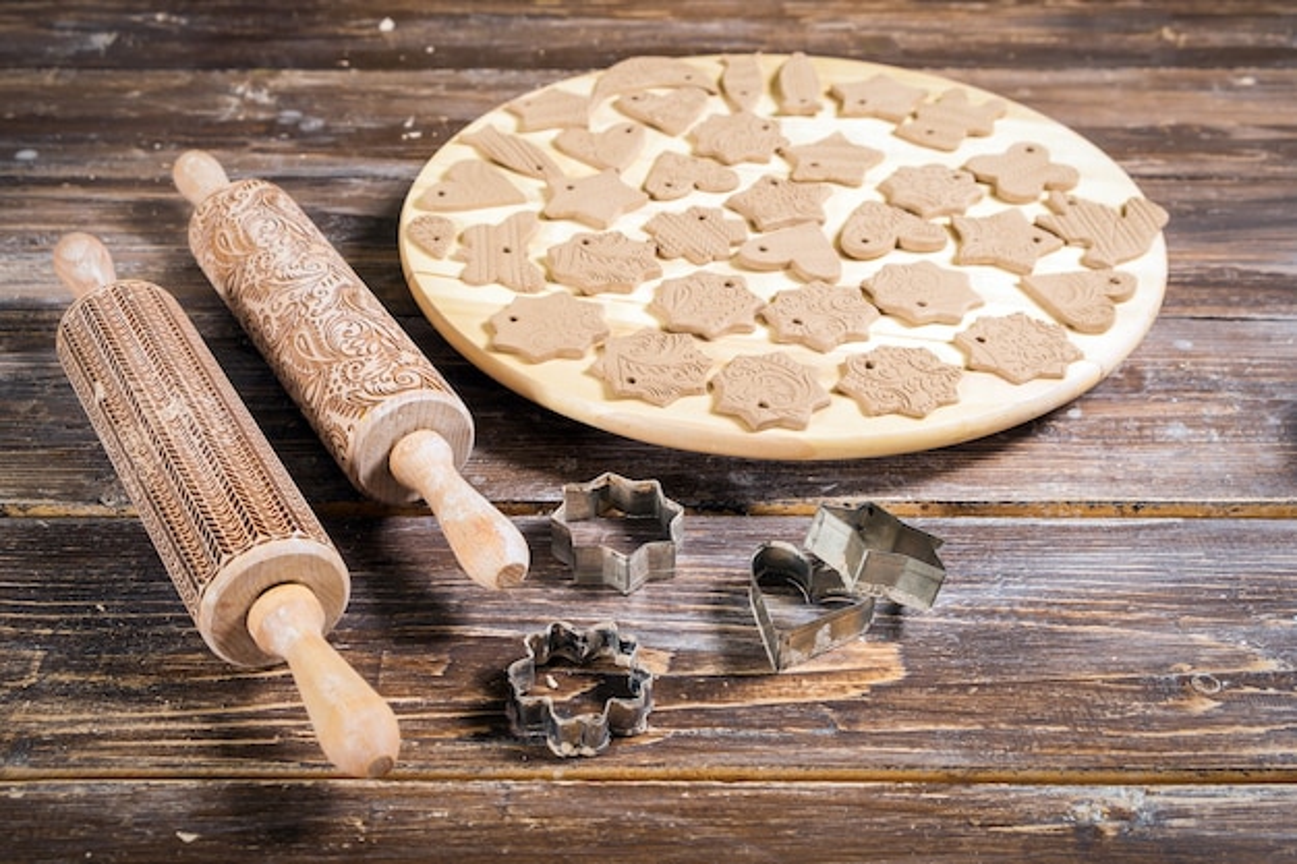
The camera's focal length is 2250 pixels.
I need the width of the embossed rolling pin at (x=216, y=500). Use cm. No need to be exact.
6 cm.

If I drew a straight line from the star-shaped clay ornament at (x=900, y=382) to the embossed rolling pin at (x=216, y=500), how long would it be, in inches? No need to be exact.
13 in.

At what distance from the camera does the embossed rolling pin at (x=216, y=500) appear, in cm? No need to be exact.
95 cm.

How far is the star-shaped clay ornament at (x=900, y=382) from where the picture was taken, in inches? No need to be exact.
42 in.

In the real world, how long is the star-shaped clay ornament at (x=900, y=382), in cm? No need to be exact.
6 cm.

